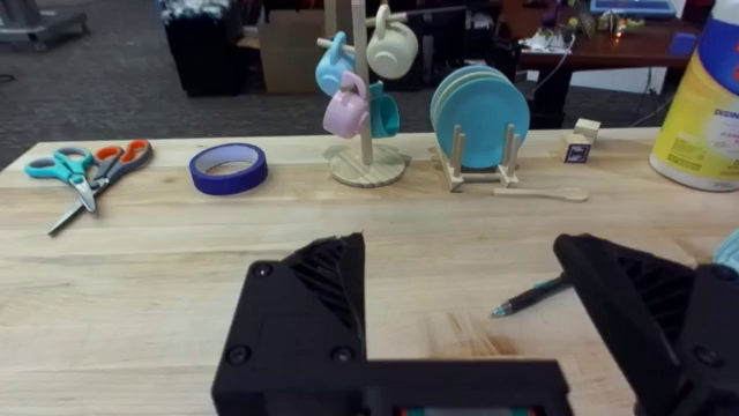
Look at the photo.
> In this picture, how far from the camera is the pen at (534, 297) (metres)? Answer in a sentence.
The camera sees the pen at (534, 297) at a depth of 0.376 meters.
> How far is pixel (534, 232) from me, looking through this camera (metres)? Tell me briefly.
The scene depth at pixel (534, 232) is 0.461 meters.
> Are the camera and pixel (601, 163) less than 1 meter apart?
yes
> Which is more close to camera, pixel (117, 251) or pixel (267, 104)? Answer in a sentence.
Of pixel (117, 251) and pixel (267, 104), the lower depth value goes to pixel (117, 251).
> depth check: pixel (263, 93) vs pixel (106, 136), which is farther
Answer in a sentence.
Of pixel (263, 93) and pixel (106, 136), the more distant from the viewpoint is pixel (263, 93).
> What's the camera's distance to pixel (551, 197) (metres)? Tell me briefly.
The depth of pixel (551, 197) is 0.512 meters.
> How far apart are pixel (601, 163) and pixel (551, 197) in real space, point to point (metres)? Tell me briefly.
Pixel (601, 163) and pixel (551, 197) sit about 0.127 meters from each other.
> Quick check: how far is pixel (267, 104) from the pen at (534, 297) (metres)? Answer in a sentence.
The straight-line distance between pixel (267, 104) and the pen at (534, 297) is 2.982 meters.
